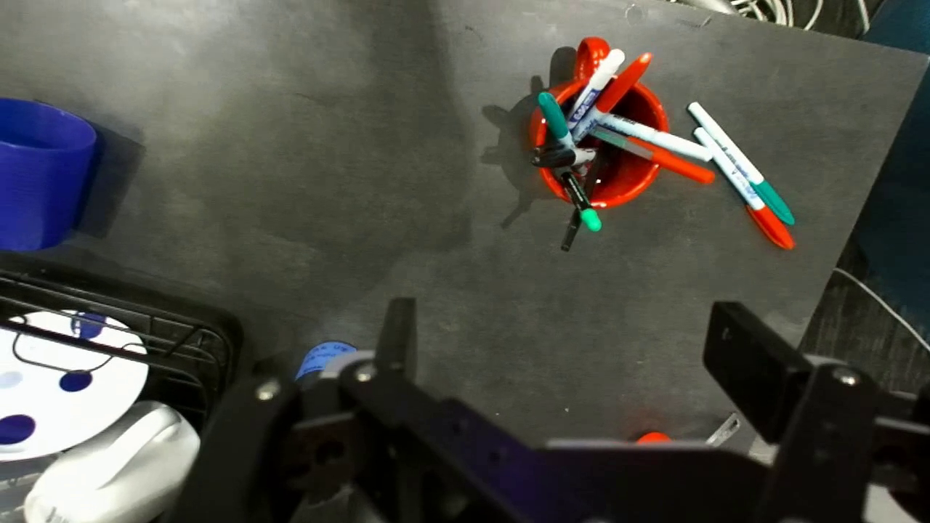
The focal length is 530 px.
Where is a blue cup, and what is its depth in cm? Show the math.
Pixel: (43, 181)
Edges: (51, 106), (51, 246)
Size in pixels = 246 − 106 = 140 px
Physical size ≈ 10.7 cm
Depth = focal length × physical size / size in pixels = 530 × 10.7 / 140 = 40.5 cm
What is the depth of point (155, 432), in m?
0.399
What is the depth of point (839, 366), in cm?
11.9
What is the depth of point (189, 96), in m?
0.422
